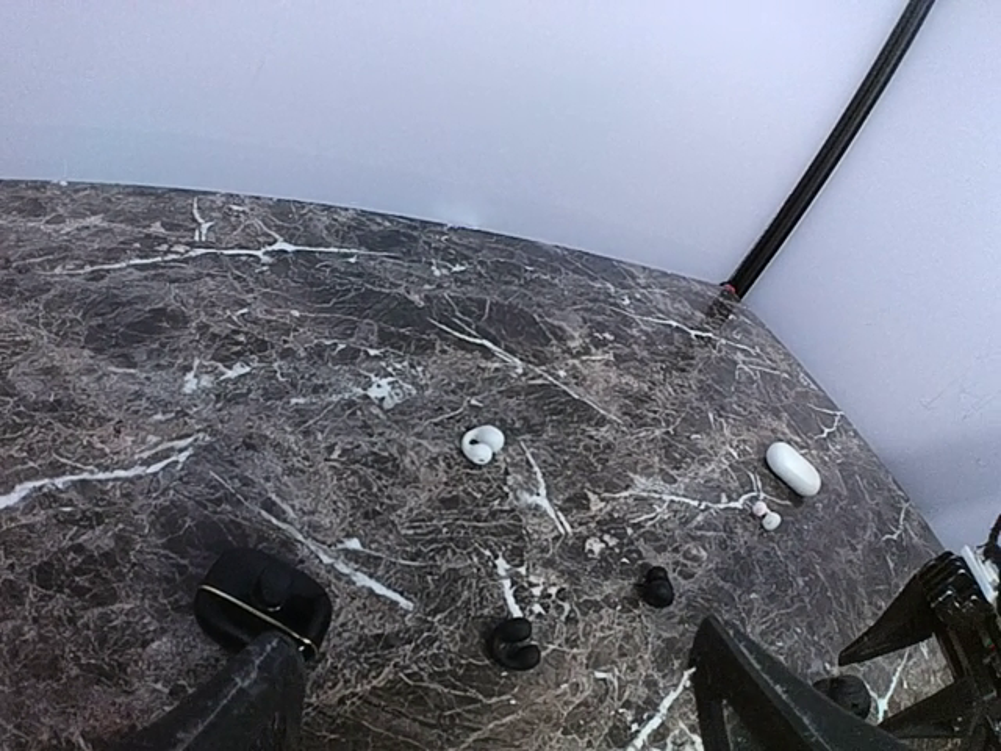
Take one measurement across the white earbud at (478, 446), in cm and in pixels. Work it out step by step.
Actual span ≈ 2.6 cm
Edge pixels: (467, 458), (497, 428)
Span in pixels = √((497 - 467)² + (458 - 428)²) = 42 px
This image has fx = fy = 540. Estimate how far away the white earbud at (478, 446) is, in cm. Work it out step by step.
Depth = focal length × actual span / span in pixels = 540 × 2.6 / 42 = 33.4 cm
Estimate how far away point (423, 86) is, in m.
0.459
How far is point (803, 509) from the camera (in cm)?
43.8
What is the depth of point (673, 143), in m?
0.628
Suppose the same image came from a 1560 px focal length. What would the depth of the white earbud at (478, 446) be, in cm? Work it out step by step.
Depth = focal length × actual span / span in pixels = 1560 × 2.6 / 42 = 96.6 cm
